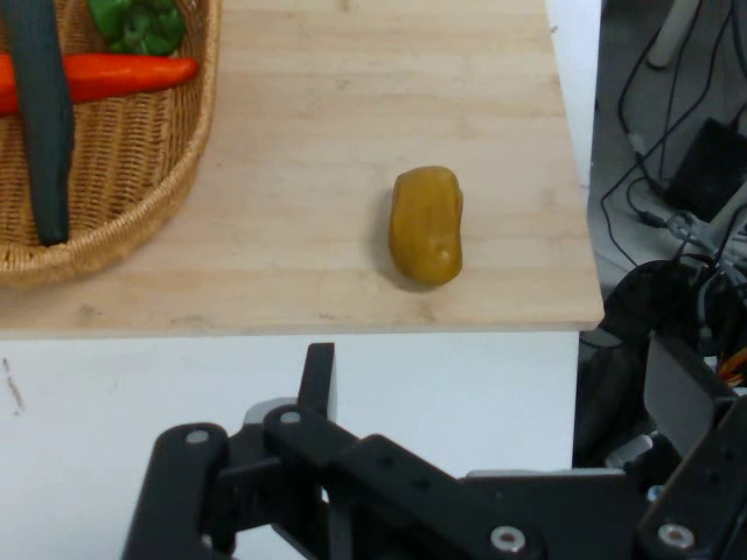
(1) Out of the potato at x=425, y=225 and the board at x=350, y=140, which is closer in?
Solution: the potato
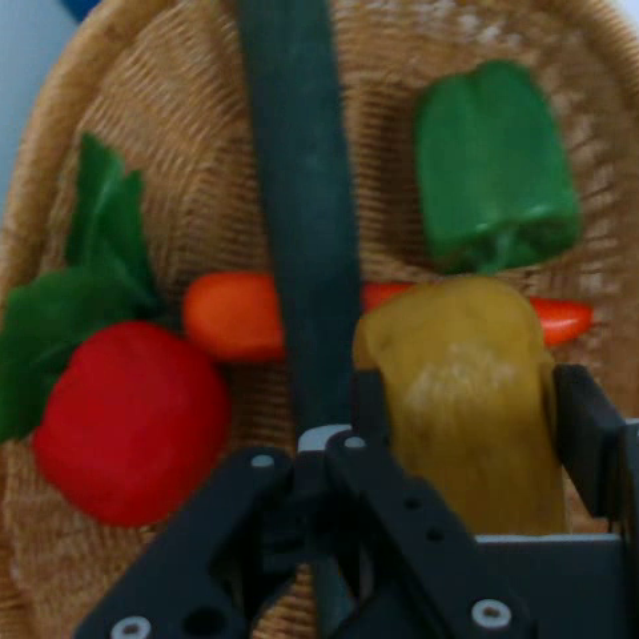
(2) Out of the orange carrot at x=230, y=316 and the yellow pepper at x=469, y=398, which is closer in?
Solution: the yellow pepper
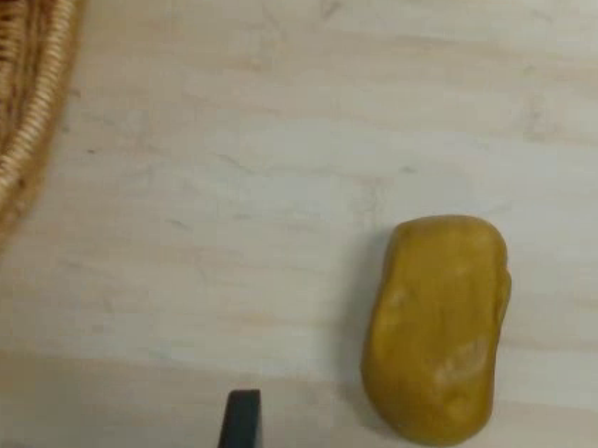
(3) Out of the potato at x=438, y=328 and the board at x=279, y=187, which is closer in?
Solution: the potato
